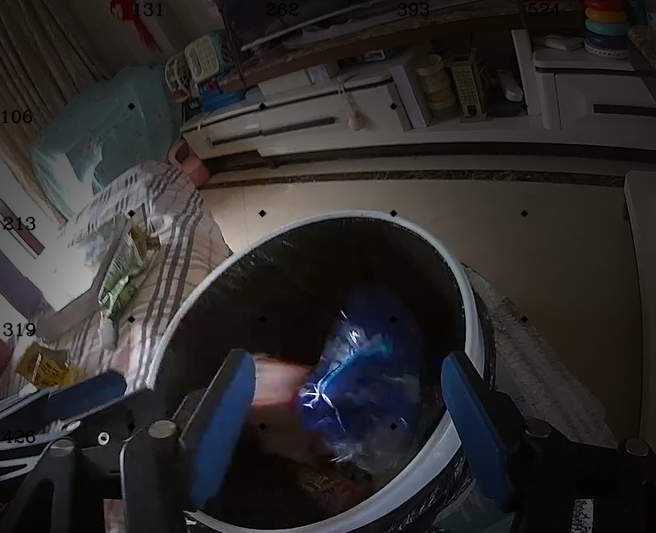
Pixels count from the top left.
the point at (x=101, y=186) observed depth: 1.43 metres.
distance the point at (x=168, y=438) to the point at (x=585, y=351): 0.68 metres.
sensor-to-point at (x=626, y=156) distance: 0.71 metres.
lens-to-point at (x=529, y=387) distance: 0.38 metres.
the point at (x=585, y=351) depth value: 0.53 metres.
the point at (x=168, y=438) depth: 0.07 metres.
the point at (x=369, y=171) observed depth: 1.21 metres.
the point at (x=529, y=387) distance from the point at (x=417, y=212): 0.68 metres.
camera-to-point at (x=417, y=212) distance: 0.99 metres.
